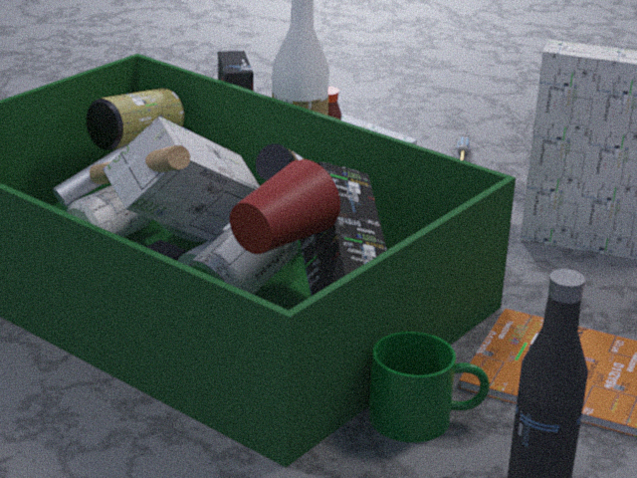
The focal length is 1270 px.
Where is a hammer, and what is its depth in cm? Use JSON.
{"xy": [97, 175], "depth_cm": 155.0}
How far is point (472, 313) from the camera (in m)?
1.449
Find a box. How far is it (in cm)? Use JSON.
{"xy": [184, 189], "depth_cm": 139.5}
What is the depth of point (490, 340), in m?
1.422
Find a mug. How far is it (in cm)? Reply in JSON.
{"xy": [417, 396], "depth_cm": 124.2}
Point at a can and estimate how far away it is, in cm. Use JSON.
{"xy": [129, 117], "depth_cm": 160.2}
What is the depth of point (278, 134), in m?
1.626
